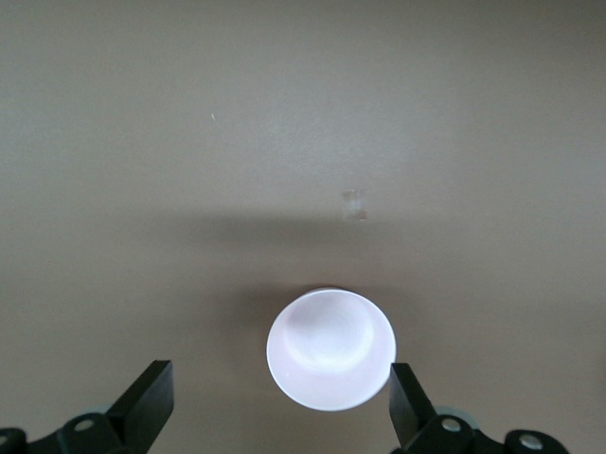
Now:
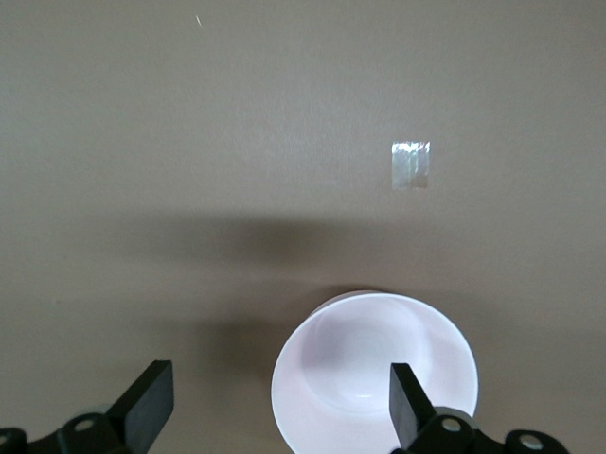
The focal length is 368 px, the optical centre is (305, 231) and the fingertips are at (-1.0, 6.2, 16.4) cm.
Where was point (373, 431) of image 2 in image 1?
[335, 381]
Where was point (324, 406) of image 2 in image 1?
[302, 364]
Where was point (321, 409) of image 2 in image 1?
[300, 366]
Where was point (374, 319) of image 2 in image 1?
[335, 306]
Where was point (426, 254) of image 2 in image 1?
[369, 263]
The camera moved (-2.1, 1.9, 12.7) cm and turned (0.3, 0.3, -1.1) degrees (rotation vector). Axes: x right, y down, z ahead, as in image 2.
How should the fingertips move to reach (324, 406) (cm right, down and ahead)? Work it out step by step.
Same point in image 1: (302, 364)
Lens distortion: small
Corrected for the turn = (302, 364) rotated by (-0.3, -0.3, 1.1) degrees = (297, 366)
Shift in y = 366 − 406 = -40 px
Pixels from centre = 366 − 231 = 135 px
Depth = (focal length × move down − pixels from centre × move ahead) ÷ shift = (368 × 1.9 − 135 × 12.7) ÷ (-40) = (699.2 − 1714.5) ÷ (-40) = -1015.3 ÷ (-40) = 25.4 cm
Right of the camera = (x − centre x) × depth ÷ focal length = (324 − 305) × 25.4 ÷ 368 = 1.3 cm
Down from the camera = (y − centre y) × depth ÷ focal length = (406 − 231) × 25.4 ÷ 368 = 12.1 cm
Offset = (right, down, depth) − fingertips = (1.3, 12.1, 25.4) − (-1.0, 6.2, 16.4) = (2.3, 5.9, 9.0) cm
Between the fingers? no
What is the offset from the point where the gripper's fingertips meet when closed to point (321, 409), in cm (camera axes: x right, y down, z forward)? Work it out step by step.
Same point in image 1: (300, 366)
Lens distortion: small
Corrected for the turn = (300, 366) rotated by (-0.3, -0.3, 1.1) degrees = (295, 368)
Shift in y = 368 − 409 = -41 px
Pixels from centre = 368 − 231 = 137 px
Depth = (focal length × move down − pixels from centre × move ahead) ÷ shift = (368 × 1.9 − 137 × 12.7) ÷ (-41) = (699.2 − 1739.9) ÷ (-41) = -1040.7 ÷ (-41) = 25.4 cm
Right of the camera = (x − centre x) × depth ÷ focal length = (321 − 305) × 25.4 ÷ 368 = 1.1 cm
Down from the camera = (y − centre y) × depth ÷ focal length = (409 − 231) × 25.4 ÷ 368 = 12.3 cm
Offset = (right, down, depth) − fingertips = (1.1, 12.3, 25.4) − (-1.0, 6.2, 16.4) = (2.1, 6.1, 9.0) cm
Between the fingers? no
